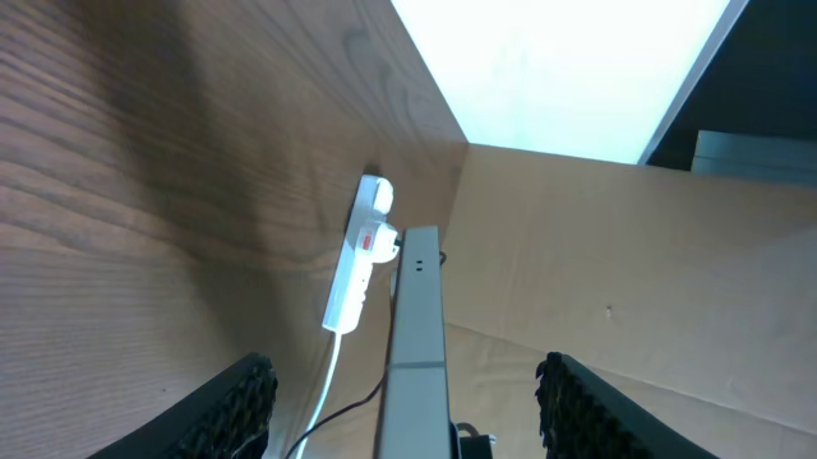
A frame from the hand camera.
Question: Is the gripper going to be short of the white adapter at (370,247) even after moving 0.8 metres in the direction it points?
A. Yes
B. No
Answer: B

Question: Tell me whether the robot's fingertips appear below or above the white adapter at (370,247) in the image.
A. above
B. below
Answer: B

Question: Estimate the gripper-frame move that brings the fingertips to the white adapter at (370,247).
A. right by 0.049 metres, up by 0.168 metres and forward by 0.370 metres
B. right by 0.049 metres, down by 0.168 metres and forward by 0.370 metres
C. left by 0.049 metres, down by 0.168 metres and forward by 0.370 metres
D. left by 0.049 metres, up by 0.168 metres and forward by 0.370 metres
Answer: C

